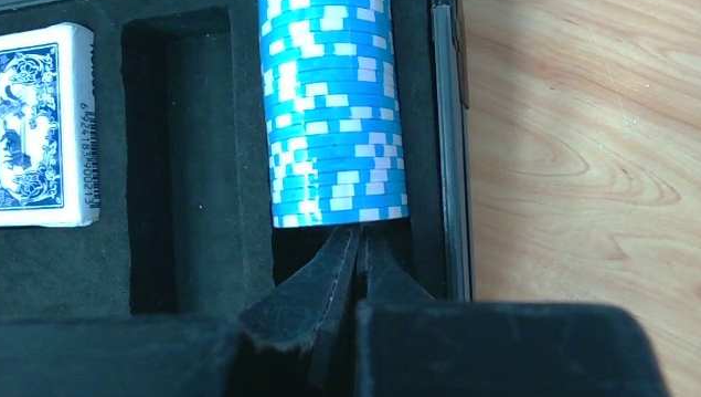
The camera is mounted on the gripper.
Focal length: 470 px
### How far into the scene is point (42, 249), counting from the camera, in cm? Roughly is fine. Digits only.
17

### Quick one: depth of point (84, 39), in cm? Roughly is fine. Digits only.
16

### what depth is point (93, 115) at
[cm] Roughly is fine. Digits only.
16

